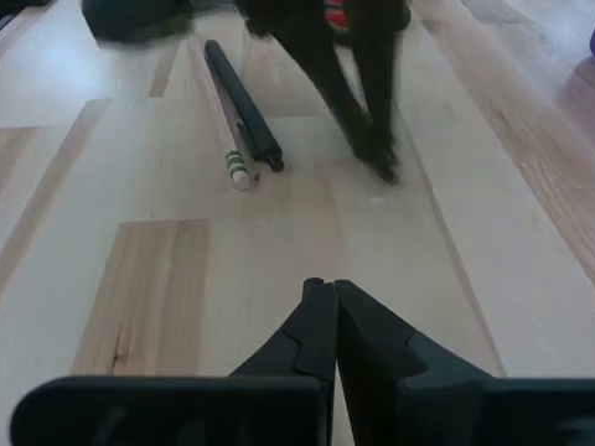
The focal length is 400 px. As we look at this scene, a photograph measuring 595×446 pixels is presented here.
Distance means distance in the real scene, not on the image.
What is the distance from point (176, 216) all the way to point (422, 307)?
0.338ft

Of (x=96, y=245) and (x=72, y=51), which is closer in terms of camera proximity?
(x=96, y=245)

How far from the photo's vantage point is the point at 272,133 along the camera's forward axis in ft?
0.683

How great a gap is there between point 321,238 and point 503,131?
0.396 feet

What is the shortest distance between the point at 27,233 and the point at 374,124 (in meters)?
0.158

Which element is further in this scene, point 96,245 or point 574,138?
point 574,138

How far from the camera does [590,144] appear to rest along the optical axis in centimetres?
20.0

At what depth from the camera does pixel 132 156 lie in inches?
7.68

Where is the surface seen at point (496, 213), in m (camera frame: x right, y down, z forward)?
(0.083, -0.004, 0.167)

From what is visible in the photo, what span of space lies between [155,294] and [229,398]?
0.116m

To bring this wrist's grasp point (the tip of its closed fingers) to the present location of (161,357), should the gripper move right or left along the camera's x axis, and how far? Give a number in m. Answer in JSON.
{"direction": "left", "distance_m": 0.052}

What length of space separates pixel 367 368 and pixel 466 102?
0.656 feet

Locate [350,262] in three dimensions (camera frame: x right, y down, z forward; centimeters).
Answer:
(2.0, 1.5, 15.1)

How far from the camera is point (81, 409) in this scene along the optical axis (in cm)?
3.5

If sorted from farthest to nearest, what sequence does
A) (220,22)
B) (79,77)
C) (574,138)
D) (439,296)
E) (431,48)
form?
(220,22), (431,48), (79,77), (574,138), (439,296)

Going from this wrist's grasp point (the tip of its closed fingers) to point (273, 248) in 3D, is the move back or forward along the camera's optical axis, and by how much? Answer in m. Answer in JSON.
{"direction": "forward", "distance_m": 0.046}

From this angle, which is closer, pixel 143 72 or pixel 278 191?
pixel 278 191

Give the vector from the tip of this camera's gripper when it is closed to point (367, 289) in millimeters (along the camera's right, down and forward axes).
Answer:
(15, 4, 33)

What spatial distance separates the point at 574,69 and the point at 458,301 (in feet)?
0.674

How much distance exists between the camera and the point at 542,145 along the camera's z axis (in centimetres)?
20.0

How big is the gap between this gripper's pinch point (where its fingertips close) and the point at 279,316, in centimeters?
3.3

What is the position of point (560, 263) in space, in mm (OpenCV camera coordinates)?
(98, 15, 150)

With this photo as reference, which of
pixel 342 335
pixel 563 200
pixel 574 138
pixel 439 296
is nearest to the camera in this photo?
pixel 342 335

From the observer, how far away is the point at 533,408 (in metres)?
0.035

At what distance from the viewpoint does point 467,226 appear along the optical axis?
16.3 centimetres

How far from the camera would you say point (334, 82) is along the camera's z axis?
0.585 ft

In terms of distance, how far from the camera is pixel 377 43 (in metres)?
0.171
